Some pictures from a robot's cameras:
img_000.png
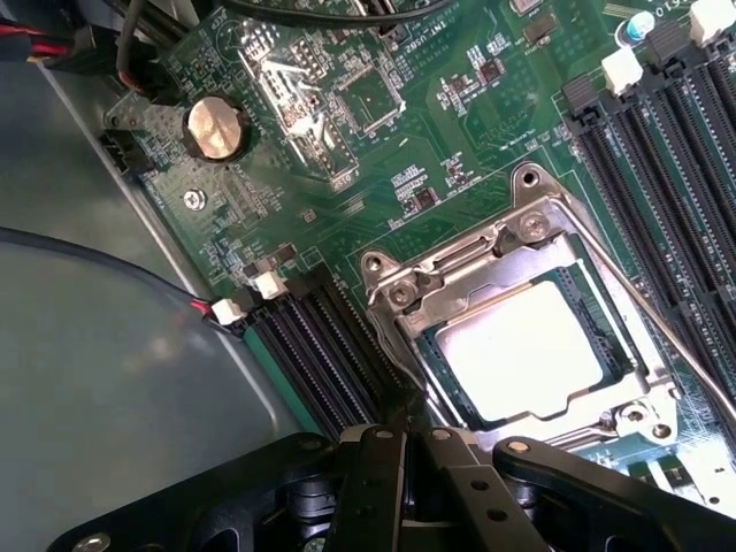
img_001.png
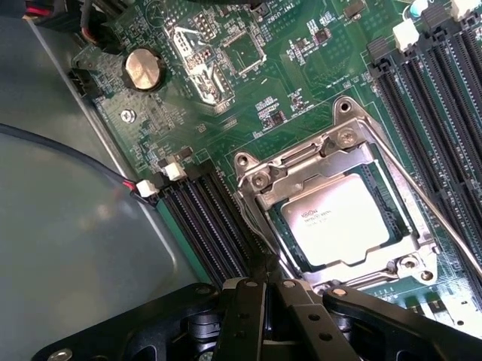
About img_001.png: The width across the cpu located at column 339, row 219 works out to 4.3 centimetres.
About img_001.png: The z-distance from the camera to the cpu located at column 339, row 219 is 14.5 centimetres.
